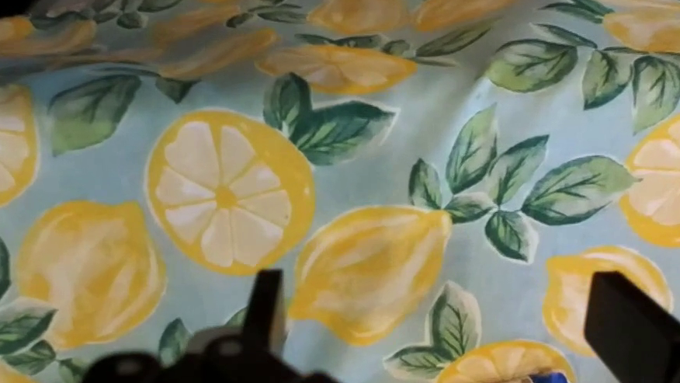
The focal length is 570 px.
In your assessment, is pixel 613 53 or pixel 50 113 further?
pixel 613 53

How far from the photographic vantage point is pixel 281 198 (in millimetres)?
267

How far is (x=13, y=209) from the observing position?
0.840 ft

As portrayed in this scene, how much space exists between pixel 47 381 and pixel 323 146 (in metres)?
0.184

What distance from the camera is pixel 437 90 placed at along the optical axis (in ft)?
0.869

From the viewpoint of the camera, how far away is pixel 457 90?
26.5 cm

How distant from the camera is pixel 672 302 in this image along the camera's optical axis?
0.995 feet

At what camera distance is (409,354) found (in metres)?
0.300

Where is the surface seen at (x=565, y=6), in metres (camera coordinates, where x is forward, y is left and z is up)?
(0.329, -0.127, 0.104)

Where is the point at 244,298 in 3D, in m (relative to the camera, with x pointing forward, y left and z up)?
(0.281, 0.048, -0.054)

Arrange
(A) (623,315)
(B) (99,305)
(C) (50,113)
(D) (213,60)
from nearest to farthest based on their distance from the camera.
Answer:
(A) (623,315) → (C) (50,113) → (B) (99,305) → (D) (213,60)

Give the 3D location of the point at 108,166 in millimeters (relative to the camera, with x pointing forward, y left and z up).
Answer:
(254, 103, 11)

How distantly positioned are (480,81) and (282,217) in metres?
0.111

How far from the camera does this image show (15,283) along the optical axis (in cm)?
26.7

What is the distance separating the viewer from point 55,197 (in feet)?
0.840

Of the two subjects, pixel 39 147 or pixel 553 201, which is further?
pixel 553 201

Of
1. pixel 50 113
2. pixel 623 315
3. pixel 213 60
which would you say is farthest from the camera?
pixel 213 60

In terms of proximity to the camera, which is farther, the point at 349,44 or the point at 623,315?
the point at 349,44

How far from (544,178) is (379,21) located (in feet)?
0.561

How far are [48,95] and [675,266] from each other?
0.317 metres

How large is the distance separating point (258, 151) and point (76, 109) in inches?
3.18

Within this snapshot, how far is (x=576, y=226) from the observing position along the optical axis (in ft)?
0.936

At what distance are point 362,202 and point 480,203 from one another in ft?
0.190
